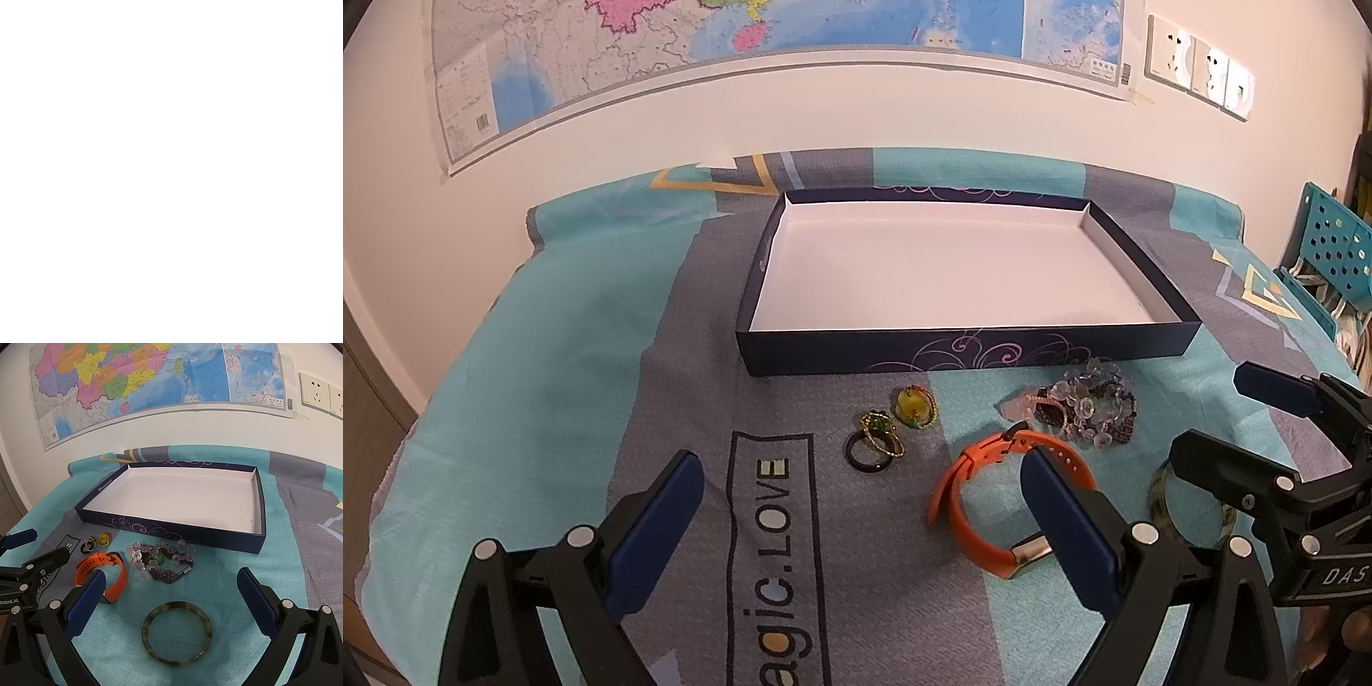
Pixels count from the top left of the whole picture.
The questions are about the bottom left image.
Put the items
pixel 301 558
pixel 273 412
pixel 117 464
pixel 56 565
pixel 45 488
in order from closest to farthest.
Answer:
1. pixel 56 565
2. pixel 301 558
3. pixel 273 412
4. pixel 117 464
5. pixel 45 488

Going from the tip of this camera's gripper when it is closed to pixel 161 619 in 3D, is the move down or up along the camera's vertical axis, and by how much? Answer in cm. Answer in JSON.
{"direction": "down", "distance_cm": 5.3}

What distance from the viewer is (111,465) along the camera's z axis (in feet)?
1.576

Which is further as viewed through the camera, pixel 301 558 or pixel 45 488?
pixel 45 488

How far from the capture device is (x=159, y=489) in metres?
0.308

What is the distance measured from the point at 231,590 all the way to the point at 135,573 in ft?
0.351

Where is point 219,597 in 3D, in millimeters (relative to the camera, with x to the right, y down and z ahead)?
(47, 80, 138)

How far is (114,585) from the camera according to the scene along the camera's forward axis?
0.145 m

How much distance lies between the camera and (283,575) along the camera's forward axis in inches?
5.40

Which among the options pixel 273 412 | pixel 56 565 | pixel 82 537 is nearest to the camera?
pixel 56 565

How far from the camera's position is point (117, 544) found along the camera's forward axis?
216mm

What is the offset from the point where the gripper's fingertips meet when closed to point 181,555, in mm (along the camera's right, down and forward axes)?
(11, 1, 53)

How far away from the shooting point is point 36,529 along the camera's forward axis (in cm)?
28.5

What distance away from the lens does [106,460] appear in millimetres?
477

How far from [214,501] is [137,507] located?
0.421 feet

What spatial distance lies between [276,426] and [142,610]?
434 mm

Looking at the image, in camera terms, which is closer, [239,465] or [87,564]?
[87,564]

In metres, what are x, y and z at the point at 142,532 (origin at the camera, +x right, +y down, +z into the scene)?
(-0.041, 0.025, 0.221)

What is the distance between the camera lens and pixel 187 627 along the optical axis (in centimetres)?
11.9

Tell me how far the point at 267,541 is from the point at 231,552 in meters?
0.053

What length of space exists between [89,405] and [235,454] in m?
0.462

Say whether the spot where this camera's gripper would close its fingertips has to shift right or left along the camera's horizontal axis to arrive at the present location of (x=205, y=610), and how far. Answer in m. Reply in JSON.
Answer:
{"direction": "right", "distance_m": 0.032}

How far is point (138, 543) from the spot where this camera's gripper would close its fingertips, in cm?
6.5

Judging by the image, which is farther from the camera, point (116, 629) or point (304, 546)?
point (304, 546)

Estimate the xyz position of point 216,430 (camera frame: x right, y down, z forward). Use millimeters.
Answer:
(107, -204, 346)

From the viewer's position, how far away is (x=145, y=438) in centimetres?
41.6

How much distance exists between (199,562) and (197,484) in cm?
17.5
